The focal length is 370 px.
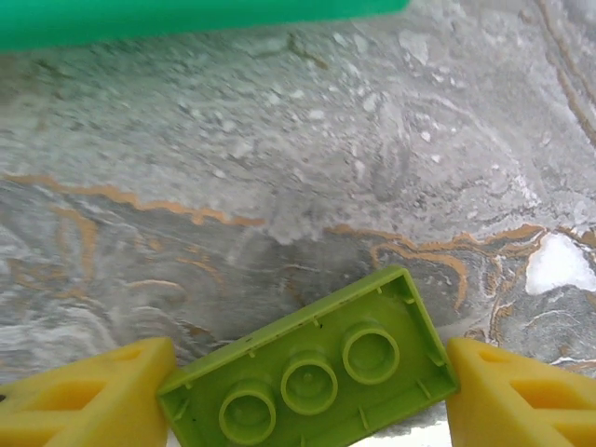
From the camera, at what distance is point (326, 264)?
0.10 meters

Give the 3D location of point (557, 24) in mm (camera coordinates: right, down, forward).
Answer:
(74, -58, 105)

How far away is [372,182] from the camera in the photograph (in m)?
0.10

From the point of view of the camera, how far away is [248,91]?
0.10 meters

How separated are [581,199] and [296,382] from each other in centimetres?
9.6

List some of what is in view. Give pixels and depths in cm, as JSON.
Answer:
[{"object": "lime green brick", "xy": [307, 386], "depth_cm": 8.9}]

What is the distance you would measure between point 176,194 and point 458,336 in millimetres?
89

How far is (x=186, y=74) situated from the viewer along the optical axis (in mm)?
100

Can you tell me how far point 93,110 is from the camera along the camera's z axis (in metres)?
0.10

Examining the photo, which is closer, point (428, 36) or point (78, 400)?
point (78, 400)

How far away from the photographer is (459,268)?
10.3cm

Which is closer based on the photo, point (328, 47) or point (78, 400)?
point (78, 400)

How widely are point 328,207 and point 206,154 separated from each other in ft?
0.12

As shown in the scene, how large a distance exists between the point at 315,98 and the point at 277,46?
0.02 m

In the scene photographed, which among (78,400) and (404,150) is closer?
(78,400)

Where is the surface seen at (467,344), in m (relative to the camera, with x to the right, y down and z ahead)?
(0.039, 0.028, 0.085)

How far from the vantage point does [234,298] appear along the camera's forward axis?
101 millimetres

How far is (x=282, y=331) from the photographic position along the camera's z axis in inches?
3.33
